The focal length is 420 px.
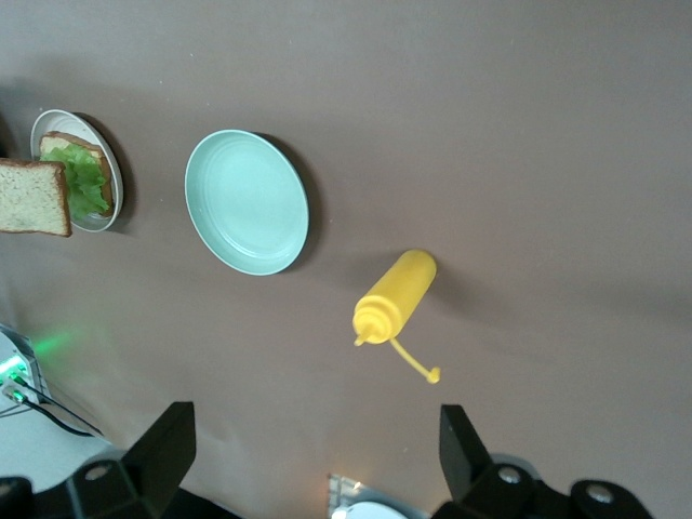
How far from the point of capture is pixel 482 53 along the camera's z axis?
397 mm

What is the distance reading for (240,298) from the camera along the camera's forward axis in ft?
2.174

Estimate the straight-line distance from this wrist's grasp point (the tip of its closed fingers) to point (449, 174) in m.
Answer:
0.348

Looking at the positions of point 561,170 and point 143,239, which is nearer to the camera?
point 561,170

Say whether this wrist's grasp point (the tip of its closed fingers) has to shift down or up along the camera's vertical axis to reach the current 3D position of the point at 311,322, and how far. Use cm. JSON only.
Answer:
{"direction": "down", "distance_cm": 3.1}

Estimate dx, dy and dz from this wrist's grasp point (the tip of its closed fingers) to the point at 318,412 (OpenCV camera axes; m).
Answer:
(-0.039, 0.188, 0.520)

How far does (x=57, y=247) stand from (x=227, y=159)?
1.666 ft

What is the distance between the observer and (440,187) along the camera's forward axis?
461 millimetres

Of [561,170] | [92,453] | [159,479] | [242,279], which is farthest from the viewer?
[92,453]

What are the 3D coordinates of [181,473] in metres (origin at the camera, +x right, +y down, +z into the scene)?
(-0.055, 0.070, 0.136)

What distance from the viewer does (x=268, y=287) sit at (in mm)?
627

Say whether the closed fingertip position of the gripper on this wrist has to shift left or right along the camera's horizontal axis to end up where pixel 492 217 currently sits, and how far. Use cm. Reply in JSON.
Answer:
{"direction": "right", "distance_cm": 16.6}

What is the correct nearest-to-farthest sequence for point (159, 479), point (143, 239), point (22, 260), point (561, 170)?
point (159, 479), point (561, 170), point (143, 239), point (22, 260)

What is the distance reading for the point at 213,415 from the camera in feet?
2.671

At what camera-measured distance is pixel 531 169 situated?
0.415 meters

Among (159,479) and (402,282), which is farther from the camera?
(402,282)

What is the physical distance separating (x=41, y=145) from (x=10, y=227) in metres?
0.146

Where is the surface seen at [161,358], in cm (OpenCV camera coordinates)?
(-36.6, 19.0, 81.5)

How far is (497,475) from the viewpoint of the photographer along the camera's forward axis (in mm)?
104

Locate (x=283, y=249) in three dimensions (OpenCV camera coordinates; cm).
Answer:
(-8.8, -1.6, 57.2)

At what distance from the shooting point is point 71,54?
620 millimetres

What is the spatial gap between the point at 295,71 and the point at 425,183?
0.651 feet

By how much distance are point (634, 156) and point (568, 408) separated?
0.970 feet

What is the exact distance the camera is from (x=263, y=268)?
0.589m

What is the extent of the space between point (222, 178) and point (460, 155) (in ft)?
1.057

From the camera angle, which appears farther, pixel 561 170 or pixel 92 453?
pixel 92 453

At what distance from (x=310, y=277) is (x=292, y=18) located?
0.317m
